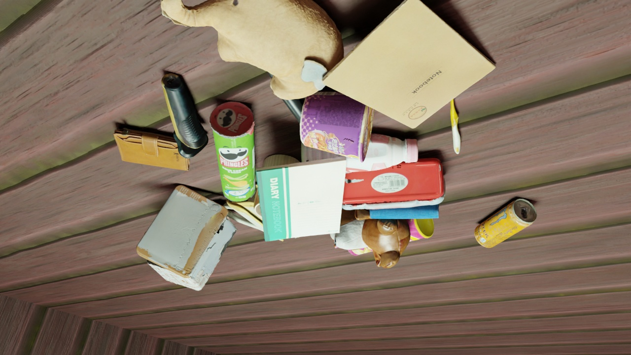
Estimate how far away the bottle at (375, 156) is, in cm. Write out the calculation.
Edges: (301, 161), (417, 144)
True size across the line of sight ≈ 20.3 cm
Apparent size = sqrt((417 - 301)^2 + (161 - 144)^2) = 117 px
Focal length ≈ 450 px
Distance = focal length * true size / apparent size = 450 * 20.3 / 117 = 78.1 cm
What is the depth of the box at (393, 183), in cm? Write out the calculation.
Edges: (344, 191), (444, 179)
True size across the line of sight ≈ 19.5 cm
Apparent size = sqrt((444 - 344)^2 + (191 - 179)^2) = 101 px
Distance = focal length * true size / apparent size = 450 * 19.5 / 101 = 86.9 cm
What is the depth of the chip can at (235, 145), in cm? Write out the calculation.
Edges: (228, 101), (246, 200)
True size across the line of sight ≈ 18.3 cm
Apparent size = sqrt((246 - 228)^2 + (200 - 101)^2) = 101 px
Distance = focal length * true size / apparent size = 450 * 18.3 / 101 = 81.5 cm
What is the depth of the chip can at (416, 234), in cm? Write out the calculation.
Edges: (348, 250), (434, 228)
True size across the line of sight ≈ 20.5 cm
Apparent size = sqrt((434 - 348)^2 + (250 - 228)^2) = 89 px
Distance = focal length * true size / apparent size = 450 * 20.5 / 89 = 103.7 cm
